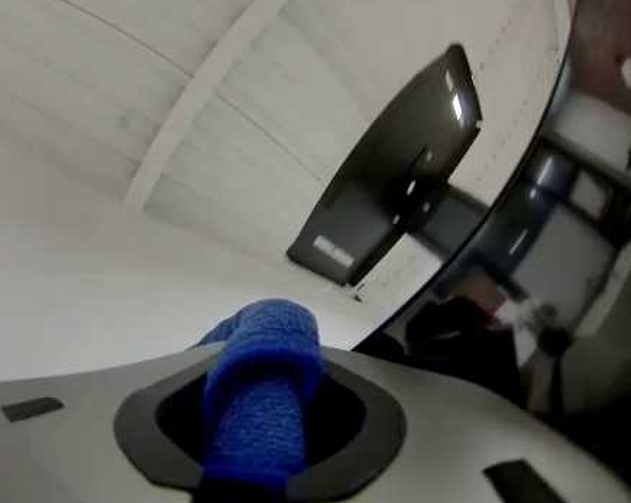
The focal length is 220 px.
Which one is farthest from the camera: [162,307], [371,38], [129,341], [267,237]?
[267,237]

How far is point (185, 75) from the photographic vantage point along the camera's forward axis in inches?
28.99

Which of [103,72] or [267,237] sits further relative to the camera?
[267,237]

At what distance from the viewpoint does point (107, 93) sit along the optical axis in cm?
57.9

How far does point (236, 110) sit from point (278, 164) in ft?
1.422

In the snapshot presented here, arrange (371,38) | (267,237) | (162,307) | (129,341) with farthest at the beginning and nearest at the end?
(267,237) → (371,38) → (162,307) → (129,341)

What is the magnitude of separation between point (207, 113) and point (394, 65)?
4.187ft

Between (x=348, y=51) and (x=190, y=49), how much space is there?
89.7 cm

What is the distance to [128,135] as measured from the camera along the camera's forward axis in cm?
76.5

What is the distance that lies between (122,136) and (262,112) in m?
0.793

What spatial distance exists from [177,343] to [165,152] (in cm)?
96.1

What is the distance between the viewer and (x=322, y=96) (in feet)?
3.741

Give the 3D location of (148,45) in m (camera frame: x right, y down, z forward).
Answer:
(-0.721, -0.951, 0.547)

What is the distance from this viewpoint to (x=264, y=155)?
122.8cm

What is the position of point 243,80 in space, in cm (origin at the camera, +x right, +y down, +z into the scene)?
(-33.5, -88.8, 88.3)

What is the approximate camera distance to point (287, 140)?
1.239 m

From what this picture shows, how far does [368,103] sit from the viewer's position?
4.296 ft

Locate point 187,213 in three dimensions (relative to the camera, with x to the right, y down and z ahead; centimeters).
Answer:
(-78.4, -22.8, 117.8)

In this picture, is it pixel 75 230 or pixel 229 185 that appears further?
pixel 229 185

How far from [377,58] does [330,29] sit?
1.242 feet

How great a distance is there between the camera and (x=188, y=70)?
2.377ft

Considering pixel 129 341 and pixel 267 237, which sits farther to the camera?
pixel 267 237

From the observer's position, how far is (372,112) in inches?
53.84
